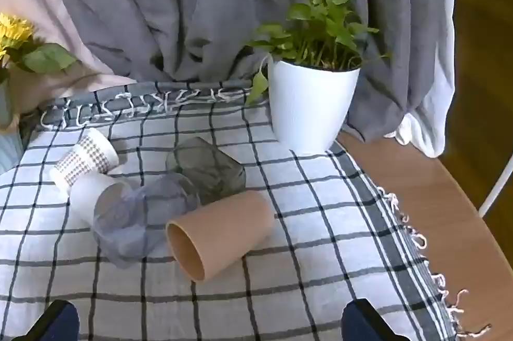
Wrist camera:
Prompt: What distance is the plain white cup at <96, 192> from the camera at, in centimeters? Tell me briefly.
Response: Somewhere near 36.7 cm.

Prompt: Distance from the white potted plant at <315, 53> to the plain white cup at <96, 192>, in centimeters? Answer in a sentence.
Response: The distance is about 36.9 cm.

Prompt: I'm about to grab the tan cup at <214, 236>. How wide is it, in centimeters? Answer in a sentence.
Response: My estimate is 6.7 cm.

Prompt: Whats the length of the tan cup at <214, 236>
I need it in centimeters. Answer in a sentence.
Response: It's 12.3 cm long.

Prompt: Please give distance of the patterned paper cup at <93, 154> from the tan cup at <214, 236>. I need it in centimeters. Tell me briefly.
Response: Roughly 23.7 cm in a straight line.

